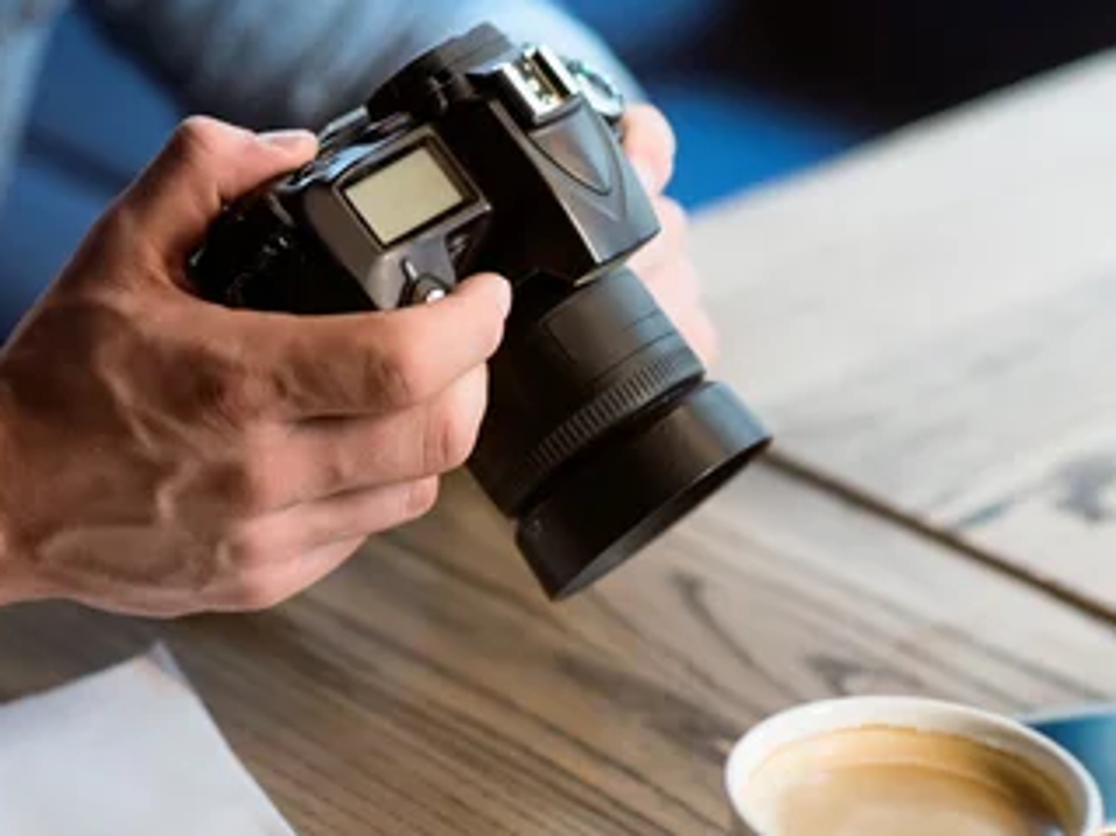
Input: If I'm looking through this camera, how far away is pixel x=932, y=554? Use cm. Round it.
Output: It's roughly 129 centimeters from the lens.
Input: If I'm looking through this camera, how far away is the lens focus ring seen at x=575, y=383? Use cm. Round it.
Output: It's roughly 109 centimeters from the lens.
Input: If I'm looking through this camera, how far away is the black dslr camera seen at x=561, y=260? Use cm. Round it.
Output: It's roughly 108 centimeters from the lens.
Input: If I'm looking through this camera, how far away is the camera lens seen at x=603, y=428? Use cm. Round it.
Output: It's roughly 109 centimeters from the lens.
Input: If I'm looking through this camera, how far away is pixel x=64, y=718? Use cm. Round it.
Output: It's roughly 117 centimeters from the lens.
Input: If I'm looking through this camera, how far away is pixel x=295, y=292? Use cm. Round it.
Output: It's roughly 108 centimeters from the lens.
